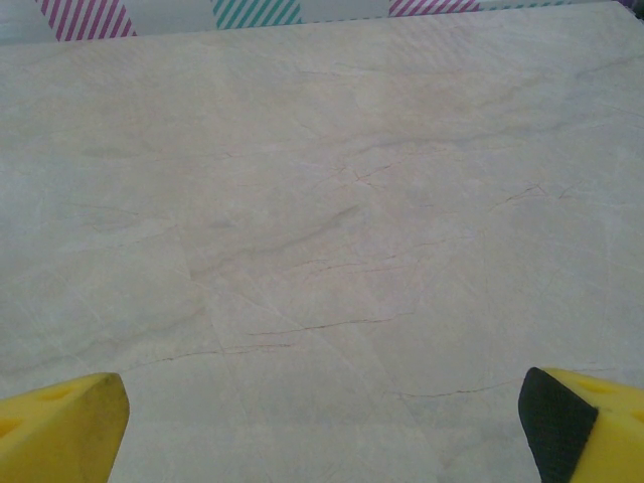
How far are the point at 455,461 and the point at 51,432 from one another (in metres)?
0.126

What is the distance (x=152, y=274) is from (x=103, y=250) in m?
0.037

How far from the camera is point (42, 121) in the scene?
30.5 cm

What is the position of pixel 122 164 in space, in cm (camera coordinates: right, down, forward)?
(-13.0, -5.2, 26.2)

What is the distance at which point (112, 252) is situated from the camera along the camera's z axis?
214 millimetres

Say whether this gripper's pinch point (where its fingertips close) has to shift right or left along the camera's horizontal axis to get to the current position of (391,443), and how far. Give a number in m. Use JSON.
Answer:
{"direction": "right", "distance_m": 0.026}

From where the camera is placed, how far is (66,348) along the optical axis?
17.9 centimetres

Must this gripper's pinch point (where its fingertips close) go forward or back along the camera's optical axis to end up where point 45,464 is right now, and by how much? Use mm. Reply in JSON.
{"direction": "back", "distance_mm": 24}

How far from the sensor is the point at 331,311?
18.0cm

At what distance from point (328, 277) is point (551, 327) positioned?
3.92 inches

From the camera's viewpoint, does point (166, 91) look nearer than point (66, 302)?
No

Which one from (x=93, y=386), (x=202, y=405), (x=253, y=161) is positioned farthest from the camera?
(x=253, y=161)

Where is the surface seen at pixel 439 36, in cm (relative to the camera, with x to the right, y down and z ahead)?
(10.5, -17.8, 33.8)

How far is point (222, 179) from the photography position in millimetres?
244

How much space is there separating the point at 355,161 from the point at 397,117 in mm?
54

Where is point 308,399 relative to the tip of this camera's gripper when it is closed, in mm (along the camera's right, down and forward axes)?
(-5, 27, 64)

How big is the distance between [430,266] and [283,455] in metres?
0.106

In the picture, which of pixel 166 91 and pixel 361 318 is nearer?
pixel 361 318

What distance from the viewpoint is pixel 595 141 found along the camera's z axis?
0.783 ft

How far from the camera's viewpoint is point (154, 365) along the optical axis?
0.171 meters

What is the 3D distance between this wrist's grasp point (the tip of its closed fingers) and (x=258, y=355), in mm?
83

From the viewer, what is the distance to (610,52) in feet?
0.982

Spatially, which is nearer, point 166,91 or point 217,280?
point 217,280

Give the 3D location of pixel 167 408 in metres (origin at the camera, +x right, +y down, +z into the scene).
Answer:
(-0.061, 0.067, 0.159)

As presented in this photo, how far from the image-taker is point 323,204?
22.3cm

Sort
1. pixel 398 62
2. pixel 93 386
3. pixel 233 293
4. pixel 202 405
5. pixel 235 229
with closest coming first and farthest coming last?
pixel 93 386
pixel 202 405
pixel 233 293
pixel 235 229
pixel 398 62

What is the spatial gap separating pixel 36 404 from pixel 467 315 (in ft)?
0.510
